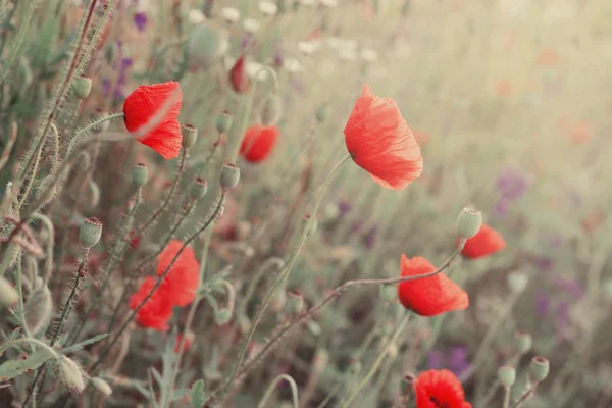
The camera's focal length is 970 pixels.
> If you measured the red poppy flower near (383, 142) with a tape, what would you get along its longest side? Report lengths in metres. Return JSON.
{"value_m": 0.070}
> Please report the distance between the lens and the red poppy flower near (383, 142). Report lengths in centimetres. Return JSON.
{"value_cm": 67.3}
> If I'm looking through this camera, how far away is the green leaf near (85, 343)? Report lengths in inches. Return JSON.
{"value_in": 24.1}
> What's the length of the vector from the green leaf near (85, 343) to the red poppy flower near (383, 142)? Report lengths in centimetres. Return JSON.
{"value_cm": 24.1}
